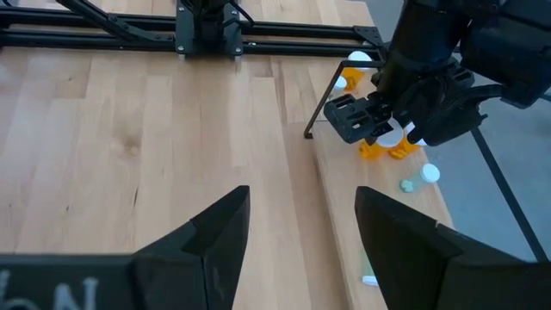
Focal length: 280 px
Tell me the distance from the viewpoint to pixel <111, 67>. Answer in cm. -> 50.0 cm
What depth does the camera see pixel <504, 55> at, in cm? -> 21.0 cm
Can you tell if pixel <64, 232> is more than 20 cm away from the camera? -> Yes
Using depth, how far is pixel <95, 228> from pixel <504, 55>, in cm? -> 49.2 cm
